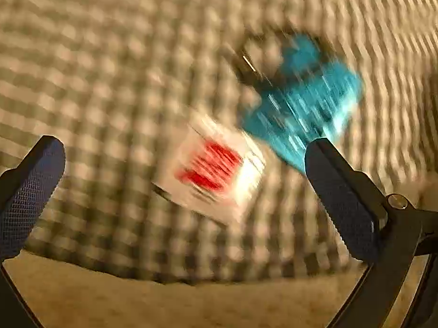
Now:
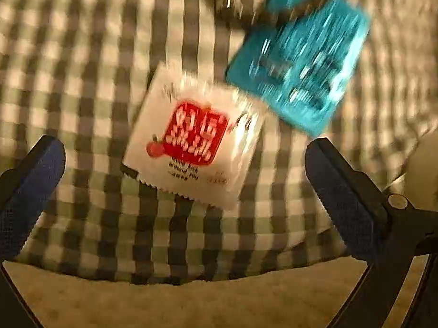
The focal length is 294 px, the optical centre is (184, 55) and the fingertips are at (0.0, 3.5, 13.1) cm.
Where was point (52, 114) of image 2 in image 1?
[101, 142]
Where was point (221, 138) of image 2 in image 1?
[235, 171]
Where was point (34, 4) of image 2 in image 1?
[88, 49]
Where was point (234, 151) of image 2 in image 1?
[244, 182]
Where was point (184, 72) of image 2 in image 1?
[211, 118]
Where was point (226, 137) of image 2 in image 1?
[238, 170]
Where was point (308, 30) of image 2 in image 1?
[310, 89]
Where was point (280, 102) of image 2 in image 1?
[283, 147]
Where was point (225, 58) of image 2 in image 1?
[244, 110]
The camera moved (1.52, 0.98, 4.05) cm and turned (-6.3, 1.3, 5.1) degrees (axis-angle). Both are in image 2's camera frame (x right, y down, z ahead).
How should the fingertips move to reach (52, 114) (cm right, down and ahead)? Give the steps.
In image 1: (101, 142)
Lens distortion: too large to triangulate
Depth by eye ≈ 13.6 cm
Right of the camera ≈ -6.7 cm
Down from the camera ≈ 3.0 cm
Offset = (right, down, depth) − fingertips = (-6.7, 3.0, 13.6) − (0.0, 3.5, 13.1) = (-6.7, -0.5, 0.5) cm
Between the fingers? no
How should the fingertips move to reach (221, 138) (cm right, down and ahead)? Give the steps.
In image 1: (235, 171)
Lens distortion: too large to triangulate
Depth by eye ≈ 14.0 cm
Right of the camera ≈ 1.8 cm
Down from the camera ≈ 4.1 cm
Offset = (right, down, depth) − fingertips = (1.8, 4.1, 14.0) − (0.0, 3.5, 13.1) = (1.8, 0.6, 0.9) cm
Between the fingers? maybe
